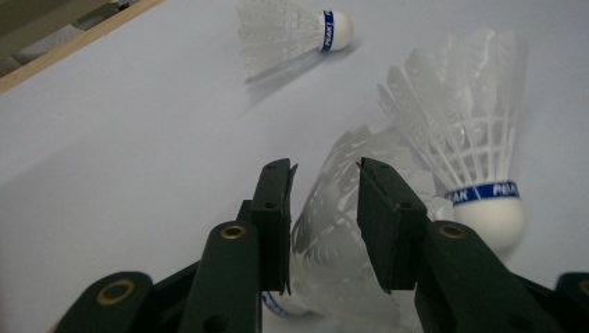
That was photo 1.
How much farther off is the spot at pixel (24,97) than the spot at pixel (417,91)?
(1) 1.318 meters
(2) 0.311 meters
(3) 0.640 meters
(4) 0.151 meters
(4) 0.151 meters
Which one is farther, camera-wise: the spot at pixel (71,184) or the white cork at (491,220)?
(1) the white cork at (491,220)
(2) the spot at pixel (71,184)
(2) the spot at pixel (71,184)
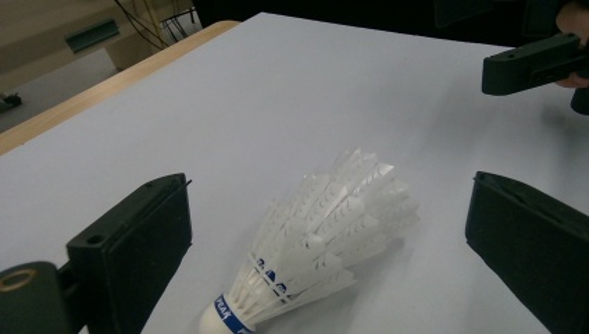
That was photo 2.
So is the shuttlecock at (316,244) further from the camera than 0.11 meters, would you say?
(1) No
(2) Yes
(2) Yes
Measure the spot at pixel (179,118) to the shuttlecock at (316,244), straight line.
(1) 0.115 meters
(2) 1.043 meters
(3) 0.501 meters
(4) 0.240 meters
(4) 0.240 meters
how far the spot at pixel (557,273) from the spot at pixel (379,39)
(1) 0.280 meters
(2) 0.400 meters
(2) 0.400 meters
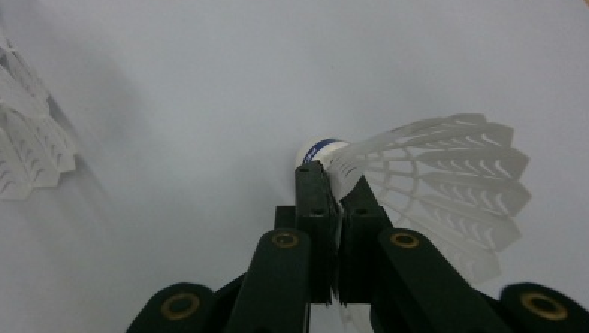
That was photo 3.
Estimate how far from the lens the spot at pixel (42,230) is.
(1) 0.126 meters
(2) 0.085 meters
(1) 0.126 meters
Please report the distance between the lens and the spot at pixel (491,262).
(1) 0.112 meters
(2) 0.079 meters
(1) 0.112 meters
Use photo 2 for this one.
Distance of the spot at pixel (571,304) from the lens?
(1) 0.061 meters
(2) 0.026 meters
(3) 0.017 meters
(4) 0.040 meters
(1) 0.061 meters
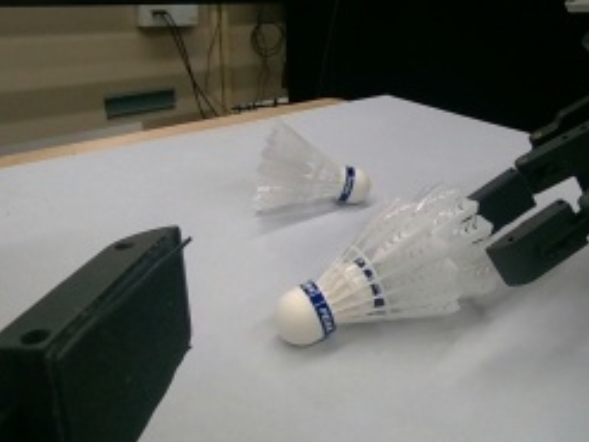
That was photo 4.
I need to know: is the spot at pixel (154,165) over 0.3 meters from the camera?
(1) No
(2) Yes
(2) Yes
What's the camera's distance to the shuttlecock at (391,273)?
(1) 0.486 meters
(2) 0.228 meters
(2) 0.228 meters
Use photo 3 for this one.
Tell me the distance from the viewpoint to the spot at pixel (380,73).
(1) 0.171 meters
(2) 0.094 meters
(1) 0.171 meters
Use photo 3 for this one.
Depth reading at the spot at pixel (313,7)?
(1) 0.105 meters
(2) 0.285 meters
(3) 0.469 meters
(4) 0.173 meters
(4) 0.173 meters
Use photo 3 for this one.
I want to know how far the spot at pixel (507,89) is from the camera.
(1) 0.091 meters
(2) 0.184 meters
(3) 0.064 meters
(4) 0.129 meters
(2) 0.184 meters
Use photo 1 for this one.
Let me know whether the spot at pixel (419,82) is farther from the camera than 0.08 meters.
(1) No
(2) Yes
(2) Yes
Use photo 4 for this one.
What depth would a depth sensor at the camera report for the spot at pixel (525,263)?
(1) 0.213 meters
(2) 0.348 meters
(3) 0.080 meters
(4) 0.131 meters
(1) 0.213 meters
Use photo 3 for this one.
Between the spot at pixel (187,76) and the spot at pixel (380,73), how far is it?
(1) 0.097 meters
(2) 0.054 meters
(1) 0.097 meters
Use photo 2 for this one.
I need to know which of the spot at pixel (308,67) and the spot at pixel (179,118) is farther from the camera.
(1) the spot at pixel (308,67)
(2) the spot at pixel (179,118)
(1) the spot at pixel (308,67)
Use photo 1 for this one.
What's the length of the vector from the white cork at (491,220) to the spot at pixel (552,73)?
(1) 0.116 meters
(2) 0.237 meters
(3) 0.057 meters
(1) 0.116 meters
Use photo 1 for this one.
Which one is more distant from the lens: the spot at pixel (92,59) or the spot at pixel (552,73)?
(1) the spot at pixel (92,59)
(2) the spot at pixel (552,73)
(1) the spot at pixel (92,59)
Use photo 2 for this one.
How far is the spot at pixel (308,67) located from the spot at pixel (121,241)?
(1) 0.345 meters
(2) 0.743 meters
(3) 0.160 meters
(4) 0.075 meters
(1) 0.345 meters
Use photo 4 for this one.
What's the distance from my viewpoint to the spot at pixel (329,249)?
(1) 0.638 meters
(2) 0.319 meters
(2) 0.319 meters
